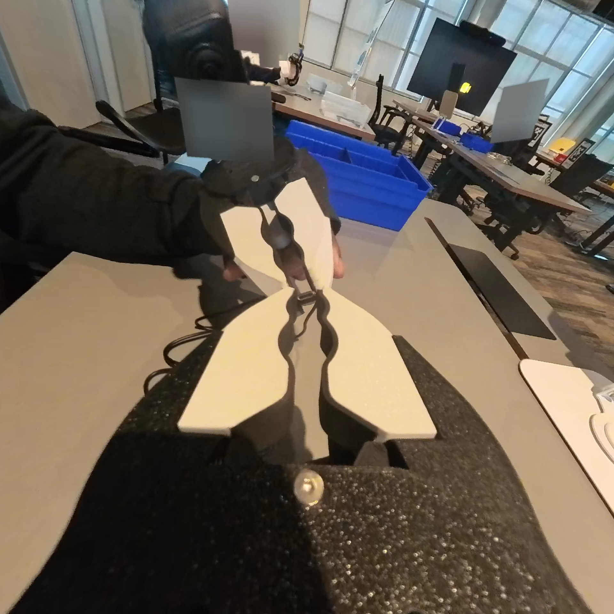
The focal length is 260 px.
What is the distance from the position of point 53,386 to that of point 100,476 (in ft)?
0.677

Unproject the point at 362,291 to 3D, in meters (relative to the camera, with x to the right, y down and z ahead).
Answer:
(0.081, -0.022, 0.374)

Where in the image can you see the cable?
[305, 322]

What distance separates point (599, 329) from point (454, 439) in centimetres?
328.8

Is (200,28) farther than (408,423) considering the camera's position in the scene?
Yes

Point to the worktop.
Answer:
(83, 315)

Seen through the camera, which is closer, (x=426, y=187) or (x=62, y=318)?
(x=62, y=318)

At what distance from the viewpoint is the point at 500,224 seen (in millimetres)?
2624

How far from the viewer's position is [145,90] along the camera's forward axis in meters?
3.136

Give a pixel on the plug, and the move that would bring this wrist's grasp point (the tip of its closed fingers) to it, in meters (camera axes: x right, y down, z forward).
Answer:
[307, 295], offset (0.001, 0.005, -0.001)

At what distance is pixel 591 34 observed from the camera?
4830mm

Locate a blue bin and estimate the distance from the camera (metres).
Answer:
(372, 192), 0.488 metres

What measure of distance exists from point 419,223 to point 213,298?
534 millimetres

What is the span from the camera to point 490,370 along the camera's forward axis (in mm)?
330

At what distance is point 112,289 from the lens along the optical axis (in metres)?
0.268

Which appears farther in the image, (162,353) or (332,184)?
(332,184)

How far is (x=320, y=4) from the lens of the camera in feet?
16.297

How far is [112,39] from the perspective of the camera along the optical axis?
241.9cm

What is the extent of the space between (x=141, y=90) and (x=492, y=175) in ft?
12.619

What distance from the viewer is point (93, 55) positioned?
7.180 ft

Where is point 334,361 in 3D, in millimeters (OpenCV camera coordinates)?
(9, 17, 81)
